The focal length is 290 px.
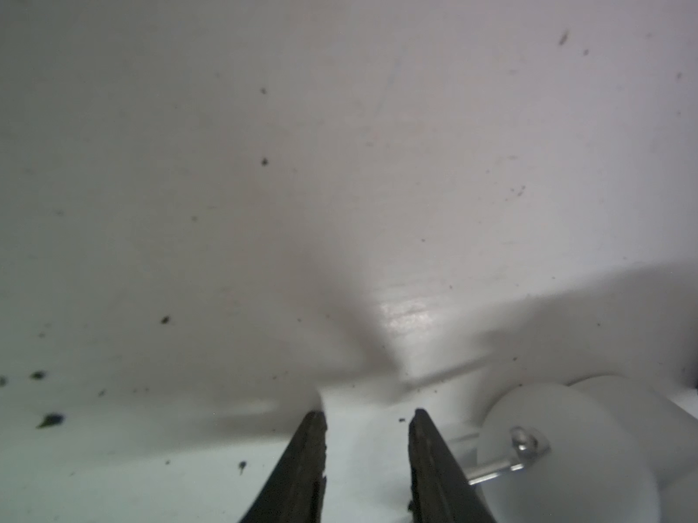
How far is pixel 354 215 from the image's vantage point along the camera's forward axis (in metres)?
0.075

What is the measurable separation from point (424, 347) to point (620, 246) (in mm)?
75

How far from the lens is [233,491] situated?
101 millimetres

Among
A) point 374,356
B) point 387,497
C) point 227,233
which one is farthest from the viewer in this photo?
point 387,497

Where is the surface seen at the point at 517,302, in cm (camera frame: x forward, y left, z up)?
(9.6, -5.7, -1.3)

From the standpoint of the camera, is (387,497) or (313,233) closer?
(313,233)

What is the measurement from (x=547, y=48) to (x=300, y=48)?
59 millimetres

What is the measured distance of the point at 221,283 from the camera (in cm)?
7.6

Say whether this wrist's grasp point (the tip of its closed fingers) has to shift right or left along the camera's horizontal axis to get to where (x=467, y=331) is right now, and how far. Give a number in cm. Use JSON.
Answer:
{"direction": "right", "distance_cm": 3.3}

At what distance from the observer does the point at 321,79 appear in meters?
0.063

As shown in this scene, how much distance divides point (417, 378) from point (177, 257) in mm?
80

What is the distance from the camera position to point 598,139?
7.8cm

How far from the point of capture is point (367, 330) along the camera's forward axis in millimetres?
89

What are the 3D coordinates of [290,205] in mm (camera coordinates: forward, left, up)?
(72, 14, 13)

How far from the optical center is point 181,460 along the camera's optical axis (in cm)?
9.3

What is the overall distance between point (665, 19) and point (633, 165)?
3.5cm

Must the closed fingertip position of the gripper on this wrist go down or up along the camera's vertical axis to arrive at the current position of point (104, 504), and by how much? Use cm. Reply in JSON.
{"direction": "down", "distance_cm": 1.8}

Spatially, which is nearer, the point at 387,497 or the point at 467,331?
the point at 467,331

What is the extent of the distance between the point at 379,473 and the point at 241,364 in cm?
7.1

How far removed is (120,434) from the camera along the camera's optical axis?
8.5 cm

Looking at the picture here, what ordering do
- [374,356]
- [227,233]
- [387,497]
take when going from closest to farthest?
[227,233], [374,356], [387,497]

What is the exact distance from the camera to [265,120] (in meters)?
0.064

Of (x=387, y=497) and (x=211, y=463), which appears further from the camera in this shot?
(x=387, y=497)

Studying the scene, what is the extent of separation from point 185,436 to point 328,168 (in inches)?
3.28

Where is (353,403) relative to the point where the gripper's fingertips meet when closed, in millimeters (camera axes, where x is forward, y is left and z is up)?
(3, 5, 5)

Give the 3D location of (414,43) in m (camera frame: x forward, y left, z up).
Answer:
(0.063, -0.015, 0.045)

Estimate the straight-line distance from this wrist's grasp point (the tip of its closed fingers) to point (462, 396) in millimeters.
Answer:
38
